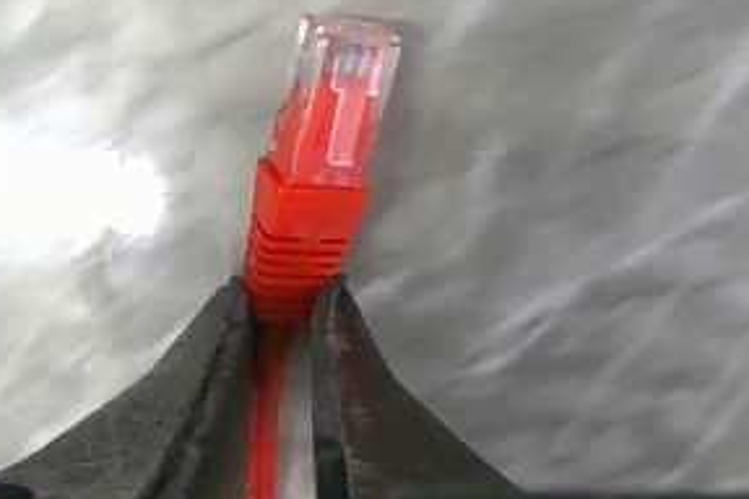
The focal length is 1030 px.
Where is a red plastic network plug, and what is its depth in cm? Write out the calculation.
Location: (308, 180)
Edges: (281, 321), (347, 19)
Size in the image = √((347 − 281)² + (321 − 19)²) = 309 px
Actual size ≈ 4.3 cm
Distance from the camera = focal length × actual size ÷ size in the image = 1030 × 4.3 ÷ 309 = 14.3 cm
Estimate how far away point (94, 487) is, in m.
0.077
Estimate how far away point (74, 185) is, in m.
0.146
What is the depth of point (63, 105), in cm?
14.2
